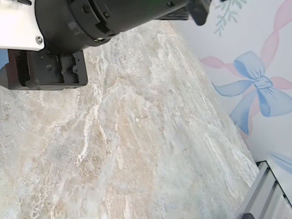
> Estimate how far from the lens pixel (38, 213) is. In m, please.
0.272
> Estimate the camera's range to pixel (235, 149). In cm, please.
69.4
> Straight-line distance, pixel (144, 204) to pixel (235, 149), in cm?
33.8
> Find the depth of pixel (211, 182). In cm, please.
56.6
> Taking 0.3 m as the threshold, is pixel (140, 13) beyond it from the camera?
nope
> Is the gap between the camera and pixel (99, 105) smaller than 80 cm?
yep
